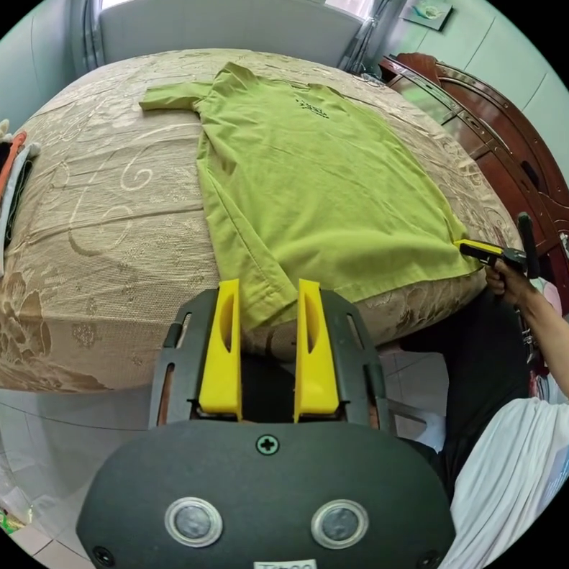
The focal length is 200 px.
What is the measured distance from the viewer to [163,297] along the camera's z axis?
22.9 centimetres

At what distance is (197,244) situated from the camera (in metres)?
0.268

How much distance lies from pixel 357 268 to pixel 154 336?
0.325 m

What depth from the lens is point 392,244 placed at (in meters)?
0.372

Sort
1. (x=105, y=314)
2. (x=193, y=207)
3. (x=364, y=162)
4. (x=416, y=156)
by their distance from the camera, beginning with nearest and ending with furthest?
1. (x=105, y=314)
2. (x=193, y=207)
3. (x=364, y=162)
4. (x=416, y=156)

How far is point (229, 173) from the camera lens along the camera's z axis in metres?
0.338

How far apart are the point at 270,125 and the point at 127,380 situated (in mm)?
668

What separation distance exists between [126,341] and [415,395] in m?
1.540

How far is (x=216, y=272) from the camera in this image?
26.0 cm

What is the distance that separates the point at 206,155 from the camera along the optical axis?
34.5 centimetres

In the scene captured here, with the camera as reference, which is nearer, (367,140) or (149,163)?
(149,163)

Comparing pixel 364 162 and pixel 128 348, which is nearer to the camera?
pixel 128 348

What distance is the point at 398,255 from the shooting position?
369mm

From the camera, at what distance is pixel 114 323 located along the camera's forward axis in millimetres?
204

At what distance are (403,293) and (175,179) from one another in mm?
488

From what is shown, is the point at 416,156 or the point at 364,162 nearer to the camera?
the point at 364,162

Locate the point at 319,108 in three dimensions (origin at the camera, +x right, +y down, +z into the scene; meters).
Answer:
(0.149, -0.688, 0.609)

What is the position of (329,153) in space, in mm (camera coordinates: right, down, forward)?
(124, -342, 460)

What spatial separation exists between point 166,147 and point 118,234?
0.247m

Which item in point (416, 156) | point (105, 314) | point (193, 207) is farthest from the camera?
point (416, 156)

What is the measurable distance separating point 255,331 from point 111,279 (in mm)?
217

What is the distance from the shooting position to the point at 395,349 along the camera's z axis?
3.201ft

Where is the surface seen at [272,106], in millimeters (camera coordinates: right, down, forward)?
(-26, -591, 518)
